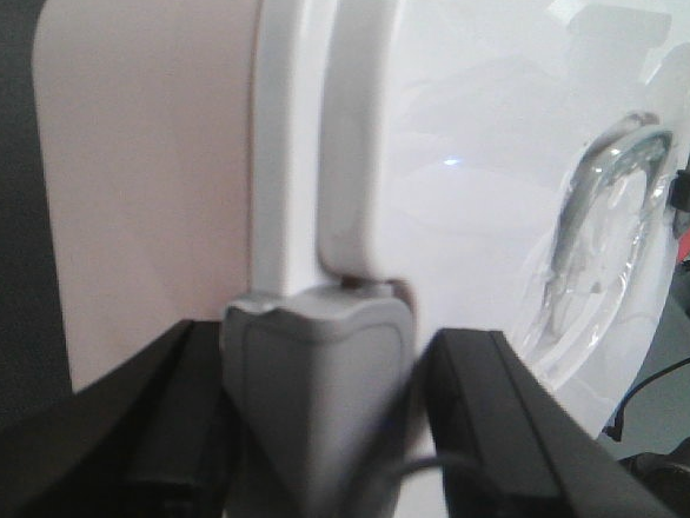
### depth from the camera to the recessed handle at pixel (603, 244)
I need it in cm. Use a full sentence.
From the lens, the recessed handle at pixel (603, 244) is about 20.6cm away.

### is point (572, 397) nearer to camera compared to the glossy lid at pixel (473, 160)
No

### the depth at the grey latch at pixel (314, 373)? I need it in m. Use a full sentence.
The camera sees the grey latch at pixel (314, 373) at a depth of 0.086m.

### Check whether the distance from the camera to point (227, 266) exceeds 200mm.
No

